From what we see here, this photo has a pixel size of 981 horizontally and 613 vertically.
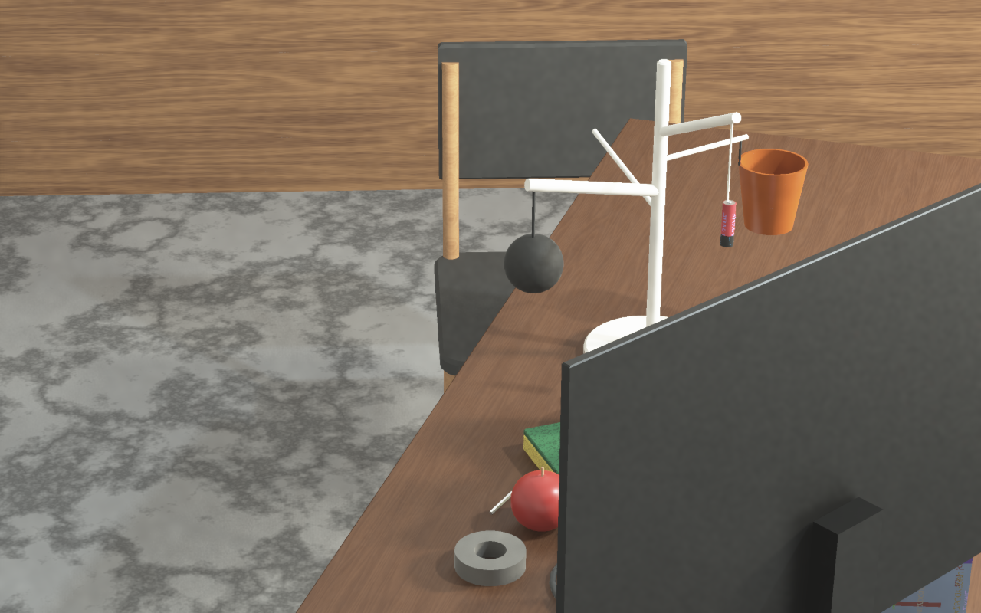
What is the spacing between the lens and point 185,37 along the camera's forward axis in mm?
4959

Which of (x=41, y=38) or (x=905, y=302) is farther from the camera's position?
(x=41, y=38)

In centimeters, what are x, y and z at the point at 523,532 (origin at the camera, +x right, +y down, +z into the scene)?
(3.3, 22.9, 216.3)

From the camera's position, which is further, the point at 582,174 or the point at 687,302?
the point at 582,174

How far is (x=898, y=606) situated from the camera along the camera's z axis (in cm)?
199.8

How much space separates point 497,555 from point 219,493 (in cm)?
186.3

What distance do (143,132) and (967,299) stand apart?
11.757 ft

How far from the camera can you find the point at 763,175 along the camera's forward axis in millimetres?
2419

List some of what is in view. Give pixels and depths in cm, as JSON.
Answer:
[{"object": "battery", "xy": [727, 224], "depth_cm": 227.7}, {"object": "cup", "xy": [771, 189], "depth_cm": 242.7}]

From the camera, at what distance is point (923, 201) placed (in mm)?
2911

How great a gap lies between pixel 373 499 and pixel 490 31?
114.23 inches

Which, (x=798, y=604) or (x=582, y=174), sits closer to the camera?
(x=798, y=604)

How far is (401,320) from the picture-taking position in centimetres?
453.7

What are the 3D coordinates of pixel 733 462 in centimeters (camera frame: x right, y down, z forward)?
(17.8, 11.4, 156.4)

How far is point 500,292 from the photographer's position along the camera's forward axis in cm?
362.2

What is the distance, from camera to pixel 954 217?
165.3 centimetres

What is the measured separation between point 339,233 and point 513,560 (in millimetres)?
2904

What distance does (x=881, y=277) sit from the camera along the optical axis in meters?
1.613
